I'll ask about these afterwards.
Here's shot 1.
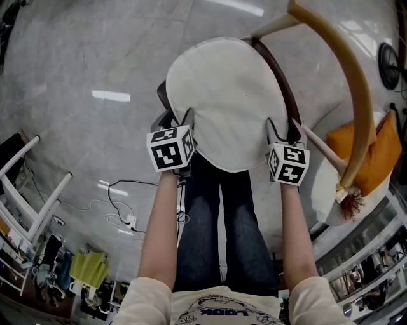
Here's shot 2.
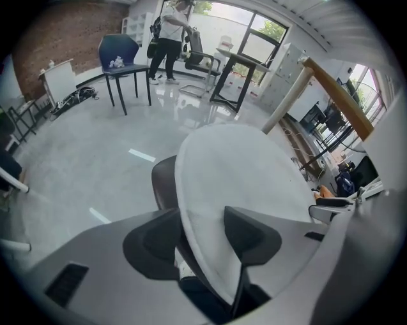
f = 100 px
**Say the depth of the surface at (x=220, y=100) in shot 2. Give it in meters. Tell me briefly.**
Somewhere near 1.73 m.

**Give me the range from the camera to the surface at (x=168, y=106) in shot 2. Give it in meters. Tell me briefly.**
The surface at (x=168, y=106) in shot 2 sits about 1.23 m away.

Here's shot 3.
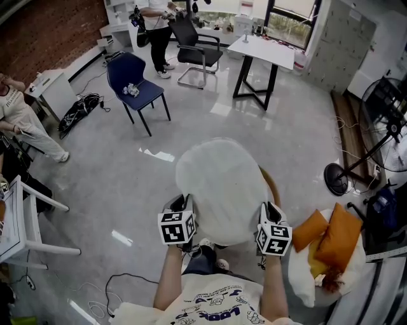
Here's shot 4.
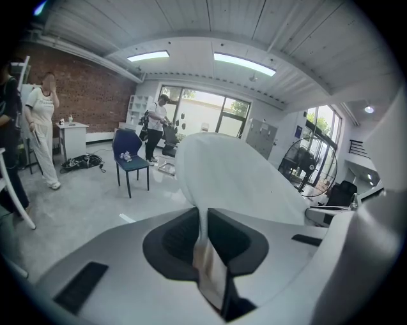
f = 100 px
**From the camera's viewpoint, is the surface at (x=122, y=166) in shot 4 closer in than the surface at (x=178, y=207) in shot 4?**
Yes.

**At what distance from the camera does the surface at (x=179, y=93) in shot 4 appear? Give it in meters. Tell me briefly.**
4.01 m from the camera.

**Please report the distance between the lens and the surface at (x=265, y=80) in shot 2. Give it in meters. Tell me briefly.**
The camera is 2.33 m from the surface at (x=265, y=80) in shot 2.

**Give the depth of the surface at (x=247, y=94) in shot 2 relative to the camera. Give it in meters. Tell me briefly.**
2.64 m, roughly.

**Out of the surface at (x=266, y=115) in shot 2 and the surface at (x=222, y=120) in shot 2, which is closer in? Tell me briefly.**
The surface at (x=222, y=120) in shot 2 is nearer the lens.

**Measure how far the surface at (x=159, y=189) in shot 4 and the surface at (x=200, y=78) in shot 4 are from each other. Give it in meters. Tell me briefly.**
Close to 4.38 m.

